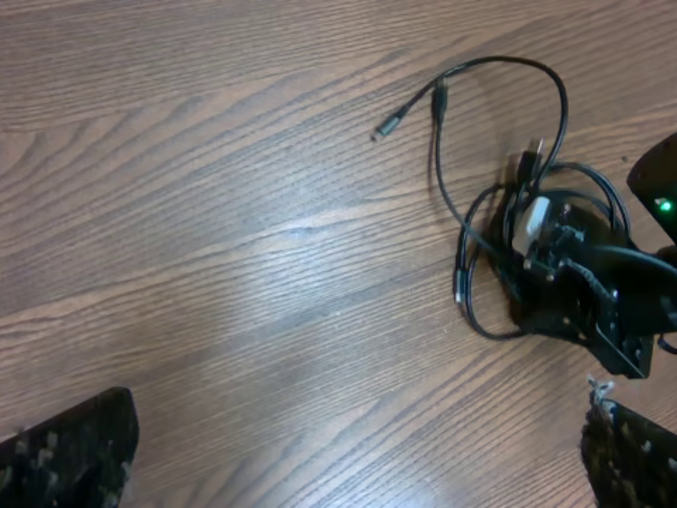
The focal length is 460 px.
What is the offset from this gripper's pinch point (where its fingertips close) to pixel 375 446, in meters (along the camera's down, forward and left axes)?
(0.127, 0.287, -0.027)

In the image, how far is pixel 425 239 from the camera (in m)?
0.406

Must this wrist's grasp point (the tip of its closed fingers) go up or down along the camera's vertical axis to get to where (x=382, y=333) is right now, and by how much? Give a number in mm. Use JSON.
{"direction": "down", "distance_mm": 34}

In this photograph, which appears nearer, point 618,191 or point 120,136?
point 120,136

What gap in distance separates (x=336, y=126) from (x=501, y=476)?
1.130ft

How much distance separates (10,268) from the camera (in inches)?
13.39

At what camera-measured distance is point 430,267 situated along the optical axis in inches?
15.93

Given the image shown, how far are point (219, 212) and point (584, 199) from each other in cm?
35.0

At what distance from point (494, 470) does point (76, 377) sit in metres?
0.351

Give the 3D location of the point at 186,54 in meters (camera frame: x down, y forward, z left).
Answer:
(-0.162, 0.378, 0.122)

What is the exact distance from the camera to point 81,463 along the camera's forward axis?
3.15 inches

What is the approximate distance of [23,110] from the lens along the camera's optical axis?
35.1cm

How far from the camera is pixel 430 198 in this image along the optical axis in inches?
16.18

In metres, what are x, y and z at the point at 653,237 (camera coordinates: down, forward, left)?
(-0.017, 0.457, -0.330)

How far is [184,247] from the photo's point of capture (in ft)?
1.198

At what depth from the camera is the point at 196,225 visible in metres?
0.368

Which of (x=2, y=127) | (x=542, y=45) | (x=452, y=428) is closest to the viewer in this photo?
(x=2, y=127)

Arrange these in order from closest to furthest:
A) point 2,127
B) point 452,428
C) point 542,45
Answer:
point 2,127 < point 452,428 < point 542,45

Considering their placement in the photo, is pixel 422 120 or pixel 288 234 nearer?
pixel 288 234

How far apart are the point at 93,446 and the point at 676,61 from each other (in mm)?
633

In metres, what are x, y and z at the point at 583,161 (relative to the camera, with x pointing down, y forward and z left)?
(-0.094, 0.448, -0.248)

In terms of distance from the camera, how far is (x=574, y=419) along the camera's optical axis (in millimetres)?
421

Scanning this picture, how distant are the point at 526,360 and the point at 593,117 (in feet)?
0.847

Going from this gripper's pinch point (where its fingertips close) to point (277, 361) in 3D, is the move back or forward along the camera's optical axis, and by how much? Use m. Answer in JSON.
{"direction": "forward", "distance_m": 0.277}

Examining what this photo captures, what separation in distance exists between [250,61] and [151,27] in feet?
0.261

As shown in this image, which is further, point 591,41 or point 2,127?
point 591,41

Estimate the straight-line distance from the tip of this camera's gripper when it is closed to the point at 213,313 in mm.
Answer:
289
